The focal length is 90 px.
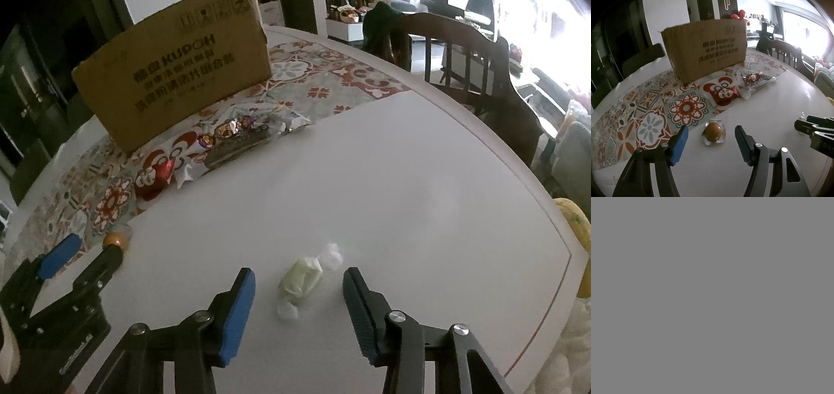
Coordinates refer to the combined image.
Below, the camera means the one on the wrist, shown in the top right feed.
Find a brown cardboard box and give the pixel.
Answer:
(706, 50)

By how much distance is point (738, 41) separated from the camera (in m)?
0.221

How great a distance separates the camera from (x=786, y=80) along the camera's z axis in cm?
20.9

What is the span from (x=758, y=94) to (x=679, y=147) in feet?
0.580

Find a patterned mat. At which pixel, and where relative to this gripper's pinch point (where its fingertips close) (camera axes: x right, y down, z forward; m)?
(652, 106), offset (-0.145, -0.027, 0.065)

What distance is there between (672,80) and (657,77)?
0.089 metres

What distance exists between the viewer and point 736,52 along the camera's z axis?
0.813ft

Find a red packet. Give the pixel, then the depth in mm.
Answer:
(724, 95), 165 mm

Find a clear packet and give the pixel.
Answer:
[762, 82]

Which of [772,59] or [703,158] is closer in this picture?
[703,158]

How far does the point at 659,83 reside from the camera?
10.32 inches

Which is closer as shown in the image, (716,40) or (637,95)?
(716,40)

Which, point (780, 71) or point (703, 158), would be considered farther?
point (780, 71)

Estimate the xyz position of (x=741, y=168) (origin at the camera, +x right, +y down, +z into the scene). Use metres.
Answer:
(0.040, 0.087, 0.097)

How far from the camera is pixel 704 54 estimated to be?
0.201 meters

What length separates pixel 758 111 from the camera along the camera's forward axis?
15.4 cm

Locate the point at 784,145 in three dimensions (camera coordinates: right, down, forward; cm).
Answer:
(11.6, 6.8, 10.3)

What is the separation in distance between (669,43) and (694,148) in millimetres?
204

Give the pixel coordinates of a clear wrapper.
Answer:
(714, 134)

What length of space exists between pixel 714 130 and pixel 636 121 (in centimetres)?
18.7

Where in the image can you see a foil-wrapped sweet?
(752, 77)

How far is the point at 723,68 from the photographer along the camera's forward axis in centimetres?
26.5

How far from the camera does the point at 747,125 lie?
5.48 inches
